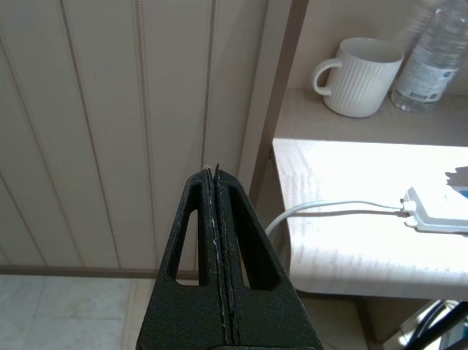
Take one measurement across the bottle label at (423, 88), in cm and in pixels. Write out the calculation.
Actual size ≈ 5.9 cm
Opposite edges: (420, 101), (430, 65)
Apparent size = √((430 - 420)² + (101 - 65)²) = 37 px
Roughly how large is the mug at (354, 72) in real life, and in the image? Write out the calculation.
Actual size ≈ 13.4 cm
Opposite edges: (335, 112), (372, 38)
Apparent size = √((372 - 335)² + (112 - 38)²) = 83 px
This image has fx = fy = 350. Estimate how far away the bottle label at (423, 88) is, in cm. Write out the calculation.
Depth = focal length × actual size / apparent size = 350 × 5.9 / 37 = 55.8 cm
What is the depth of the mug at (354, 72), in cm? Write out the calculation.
Depth = focal length × actual size / apparent size = 350 × 13.4 / 83 = 56.5 cm
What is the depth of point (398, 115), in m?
0.613
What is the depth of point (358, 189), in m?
0.478
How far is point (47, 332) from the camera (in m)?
1.132
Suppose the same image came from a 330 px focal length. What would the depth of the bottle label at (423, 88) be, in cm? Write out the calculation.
Depth = focal length × actual size / apparent size = 330 × 5.9 / 37 = 52.6 cm
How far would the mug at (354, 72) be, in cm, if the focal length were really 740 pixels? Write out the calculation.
Depth = focal length × actual size / apparent size = 740 × 13.4 / 83 = 119.5 cm
